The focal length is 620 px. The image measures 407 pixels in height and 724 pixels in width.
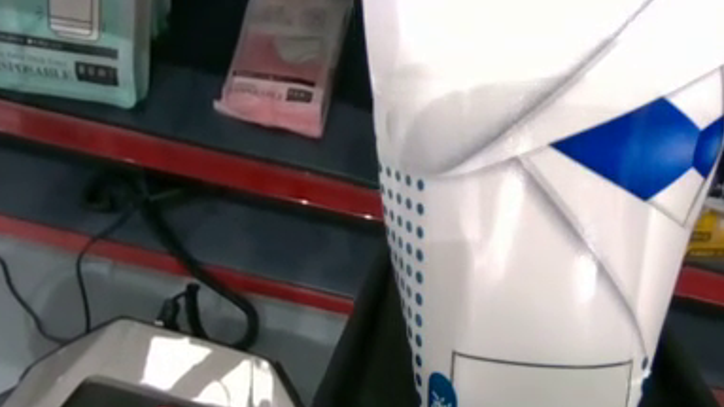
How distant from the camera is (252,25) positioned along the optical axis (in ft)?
2.513

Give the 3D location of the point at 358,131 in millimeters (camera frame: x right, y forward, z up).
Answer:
(-2, 739, 82)

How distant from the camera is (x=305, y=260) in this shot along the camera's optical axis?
1.136 meters

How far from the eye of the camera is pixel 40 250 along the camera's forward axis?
4.088 feet

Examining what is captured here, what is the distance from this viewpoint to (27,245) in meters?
1.253

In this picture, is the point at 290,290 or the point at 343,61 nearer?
the point at 343,61

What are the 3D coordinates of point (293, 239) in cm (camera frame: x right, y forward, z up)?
(-12.0, 115.0, -6.9)

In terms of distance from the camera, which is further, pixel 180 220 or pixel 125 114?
pixel 180 220

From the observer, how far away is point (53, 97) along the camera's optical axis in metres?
0.781

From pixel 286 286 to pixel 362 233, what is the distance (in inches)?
6.54

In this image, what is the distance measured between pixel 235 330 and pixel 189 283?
4.77 inches

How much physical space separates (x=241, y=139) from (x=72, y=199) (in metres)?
0.577

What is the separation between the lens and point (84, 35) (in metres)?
0.752

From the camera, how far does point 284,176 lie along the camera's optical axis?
28.77 inches

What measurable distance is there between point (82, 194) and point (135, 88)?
0.491 meters

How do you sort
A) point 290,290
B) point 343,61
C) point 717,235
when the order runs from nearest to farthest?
point 717,235, point 343,61, point 290,290

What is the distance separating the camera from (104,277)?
3.981 ft

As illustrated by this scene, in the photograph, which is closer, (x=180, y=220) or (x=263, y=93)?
(x=263, y=93)

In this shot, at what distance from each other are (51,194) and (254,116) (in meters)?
0.635

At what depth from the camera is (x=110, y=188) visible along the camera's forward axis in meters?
1.177

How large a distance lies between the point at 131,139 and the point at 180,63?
0.111 metres

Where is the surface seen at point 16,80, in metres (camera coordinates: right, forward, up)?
(-0.390, 0.772, 0.137)

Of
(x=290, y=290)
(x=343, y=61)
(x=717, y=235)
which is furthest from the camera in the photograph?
(x=290, y=290)
